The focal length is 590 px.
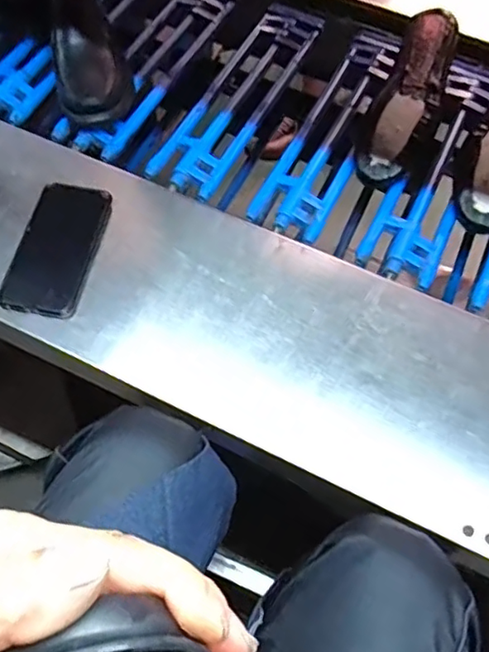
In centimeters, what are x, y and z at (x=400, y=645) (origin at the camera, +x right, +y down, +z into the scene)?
(11.4, 23.2, 42.5)

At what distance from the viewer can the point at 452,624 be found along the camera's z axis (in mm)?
443

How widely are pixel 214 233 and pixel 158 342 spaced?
0.486 feet

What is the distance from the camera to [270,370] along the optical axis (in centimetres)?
57.7

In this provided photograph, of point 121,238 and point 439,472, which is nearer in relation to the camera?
point 439,472

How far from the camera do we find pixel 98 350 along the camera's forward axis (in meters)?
0.581

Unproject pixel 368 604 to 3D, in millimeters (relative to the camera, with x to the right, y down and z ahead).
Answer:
(94, 211, 442)

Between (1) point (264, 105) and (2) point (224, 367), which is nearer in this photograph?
(2) point (224, 367)

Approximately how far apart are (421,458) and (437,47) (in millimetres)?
540

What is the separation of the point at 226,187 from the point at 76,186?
389 mm

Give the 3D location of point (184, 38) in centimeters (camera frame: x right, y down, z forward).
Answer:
(-9.1, -43.8, 89.6)

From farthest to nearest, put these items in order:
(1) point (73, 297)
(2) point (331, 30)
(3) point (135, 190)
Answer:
(2) point (331, 30), (3) point (135, 190), (1) point (73, 297)

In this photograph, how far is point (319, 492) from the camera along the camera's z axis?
0.555 metres

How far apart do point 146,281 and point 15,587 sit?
0.473m

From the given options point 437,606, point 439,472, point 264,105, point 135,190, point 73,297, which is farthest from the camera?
point 264,105

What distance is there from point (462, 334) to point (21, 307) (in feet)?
1.483

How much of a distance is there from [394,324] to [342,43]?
515 mm

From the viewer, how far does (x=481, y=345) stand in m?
0.604

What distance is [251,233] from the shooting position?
25.78 inches

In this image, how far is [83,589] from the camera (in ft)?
0.547

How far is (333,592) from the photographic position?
0.456 meters

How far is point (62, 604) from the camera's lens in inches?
6.47

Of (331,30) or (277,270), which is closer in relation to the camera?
(277,270)
